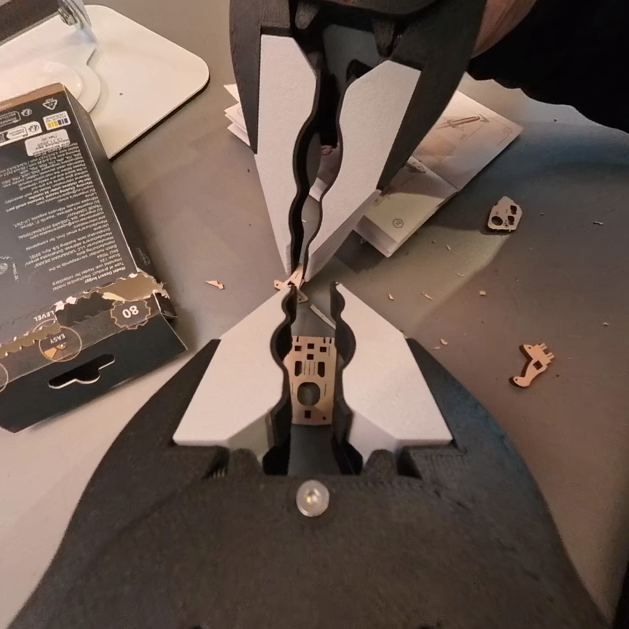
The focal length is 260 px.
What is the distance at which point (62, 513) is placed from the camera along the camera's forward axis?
0.423 feet

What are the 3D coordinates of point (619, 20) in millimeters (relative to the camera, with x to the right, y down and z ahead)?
(148, -143, 128)

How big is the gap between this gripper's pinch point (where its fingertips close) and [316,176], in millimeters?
76

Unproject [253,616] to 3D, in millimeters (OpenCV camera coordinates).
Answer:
(-9, 42, 37)

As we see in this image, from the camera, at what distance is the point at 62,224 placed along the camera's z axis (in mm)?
146

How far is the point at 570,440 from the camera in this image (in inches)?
5.75

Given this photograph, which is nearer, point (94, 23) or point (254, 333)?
point (254, 333)

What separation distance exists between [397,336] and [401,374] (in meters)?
0.019

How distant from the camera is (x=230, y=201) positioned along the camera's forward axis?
19.0cm

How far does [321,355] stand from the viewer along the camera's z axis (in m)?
0.156

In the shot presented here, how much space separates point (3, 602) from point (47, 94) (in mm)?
282

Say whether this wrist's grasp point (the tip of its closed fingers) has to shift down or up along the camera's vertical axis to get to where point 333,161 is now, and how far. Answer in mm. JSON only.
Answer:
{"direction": "up", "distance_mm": 98}

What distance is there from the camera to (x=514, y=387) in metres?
0.154

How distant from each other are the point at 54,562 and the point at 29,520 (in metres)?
0.137

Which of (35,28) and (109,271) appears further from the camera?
(35,28)

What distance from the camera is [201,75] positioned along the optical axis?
0.742 feet

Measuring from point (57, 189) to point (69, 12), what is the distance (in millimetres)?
188

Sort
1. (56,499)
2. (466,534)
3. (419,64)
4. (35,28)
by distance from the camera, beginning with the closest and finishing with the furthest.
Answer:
(466,534)
(419,64)
(56,499)
(35,28)

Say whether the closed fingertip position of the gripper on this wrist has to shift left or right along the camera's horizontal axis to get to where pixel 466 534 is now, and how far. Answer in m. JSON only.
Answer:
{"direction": "right", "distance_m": 0.026}

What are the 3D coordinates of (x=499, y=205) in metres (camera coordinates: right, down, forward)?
(0.134, -0.079, 0.191)

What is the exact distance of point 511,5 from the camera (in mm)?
113

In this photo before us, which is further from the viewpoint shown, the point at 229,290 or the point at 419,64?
the point at 229,290

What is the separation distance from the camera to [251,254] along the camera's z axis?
177 millimetres

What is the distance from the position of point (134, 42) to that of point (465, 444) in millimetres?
380

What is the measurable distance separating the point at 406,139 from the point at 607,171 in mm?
225

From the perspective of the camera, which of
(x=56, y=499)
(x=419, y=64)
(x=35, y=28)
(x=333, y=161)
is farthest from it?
(x=35, y=28)

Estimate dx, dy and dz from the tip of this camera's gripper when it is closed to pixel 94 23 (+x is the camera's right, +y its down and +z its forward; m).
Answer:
(-0.202, -0.252, 0.091)
